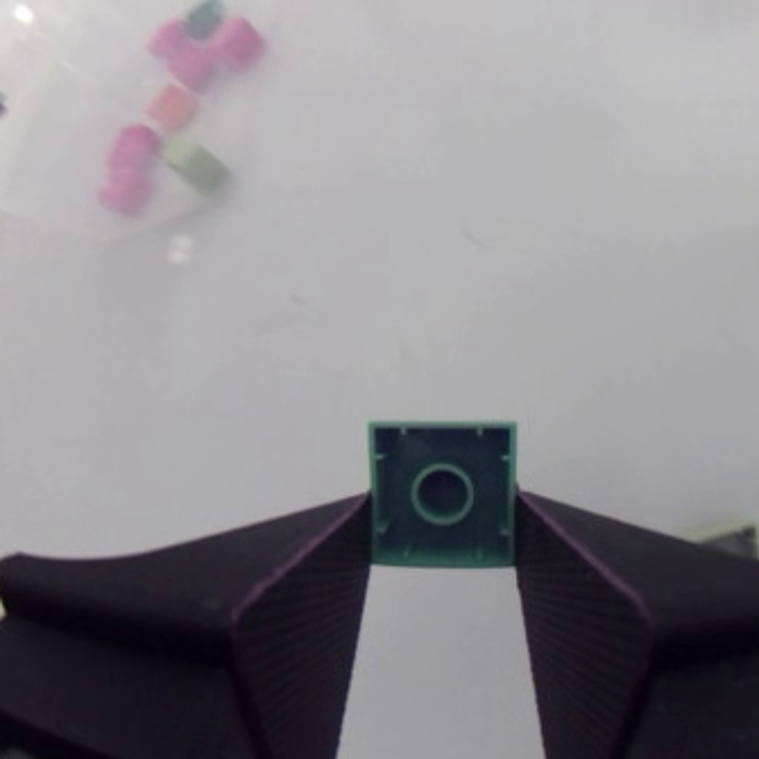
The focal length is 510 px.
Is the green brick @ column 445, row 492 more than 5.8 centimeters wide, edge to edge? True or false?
false

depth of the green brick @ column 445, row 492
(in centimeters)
About 10.7 centimeters from the camera.

